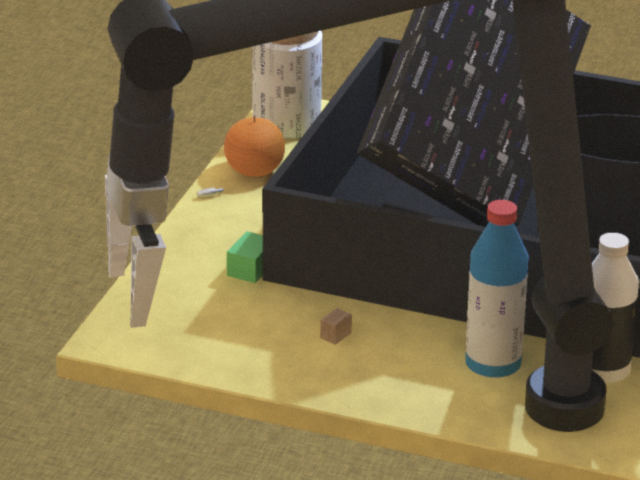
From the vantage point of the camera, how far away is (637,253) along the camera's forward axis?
2664mm

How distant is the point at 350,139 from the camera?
9.529 ft

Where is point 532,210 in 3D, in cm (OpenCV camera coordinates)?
(25.2, -3.5, 284.6)

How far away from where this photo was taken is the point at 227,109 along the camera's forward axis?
15.896 feet

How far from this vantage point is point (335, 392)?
252.9cm

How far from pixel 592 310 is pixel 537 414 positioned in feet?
0.457

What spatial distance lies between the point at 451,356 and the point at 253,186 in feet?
1.386

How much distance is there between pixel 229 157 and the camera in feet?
9.477

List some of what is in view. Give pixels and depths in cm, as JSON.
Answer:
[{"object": "bottle", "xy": [621, 304], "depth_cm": 249.8}, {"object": "block", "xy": [336, 326], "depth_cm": 259.2}]

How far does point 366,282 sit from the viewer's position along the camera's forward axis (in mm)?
2665

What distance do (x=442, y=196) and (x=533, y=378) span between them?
261 mm

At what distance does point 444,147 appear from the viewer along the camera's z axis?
8.604 ft

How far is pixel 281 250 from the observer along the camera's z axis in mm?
2684

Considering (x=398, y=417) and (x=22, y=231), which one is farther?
(x=22, y=231)

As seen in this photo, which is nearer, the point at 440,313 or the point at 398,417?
the point at 398,417

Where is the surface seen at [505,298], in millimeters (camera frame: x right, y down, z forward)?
(193, 61, 2503)

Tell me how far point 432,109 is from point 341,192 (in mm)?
283

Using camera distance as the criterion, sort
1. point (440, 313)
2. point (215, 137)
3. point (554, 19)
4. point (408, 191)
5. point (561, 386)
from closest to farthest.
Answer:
point (554, 19) < point (561, 386) < point (440, 313) < point (408, 191) < point (215, 137)
